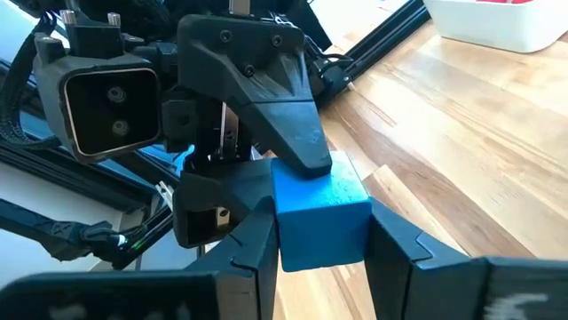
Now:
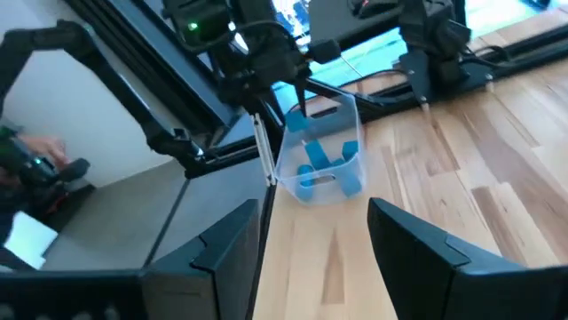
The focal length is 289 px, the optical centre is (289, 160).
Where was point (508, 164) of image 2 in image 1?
[380, 148]
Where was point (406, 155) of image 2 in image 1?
hidden
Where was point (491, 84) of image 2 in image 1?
[350, 83]
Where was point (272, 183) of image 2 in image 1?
hidden
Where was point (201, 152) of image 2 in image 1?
[122, 240]
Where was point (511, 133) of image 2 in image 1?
[376, 120]
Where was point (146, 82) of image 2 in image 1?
[55, 180]
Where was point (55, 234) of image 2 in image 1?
out of view
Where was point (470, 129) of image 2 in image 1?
[347, 127]
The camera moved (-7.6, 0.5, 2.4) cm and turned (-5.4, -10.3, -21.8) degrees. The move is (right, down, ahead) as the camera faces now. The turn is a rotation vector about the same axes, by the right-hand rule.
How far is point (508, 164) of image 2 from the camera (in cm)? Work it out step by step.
Match in image 1: (380, 148)
Lens distortion: small
Corrected for the turn = (380, 148) rotated by (5.4, 10.3, 21.8) degrees = (443, 167)
Parallax in x = 443 - 508 = -65 px
Pixels from centre = 443 - 289 = 154 px
Depth = (focal length · move right - pixels from centre · move ahead) / parallax = (289 · (-7.6) - 154 · 2.4) / (-65) = (-2196.4 - 369.6) / (-65) = -2566 / (-65) = 39.5 cm
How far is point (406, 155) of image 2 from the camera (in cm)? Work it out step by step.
Match in image 1: hidden, so can't triangulate
Depth by eye ≈ 48.5 cm
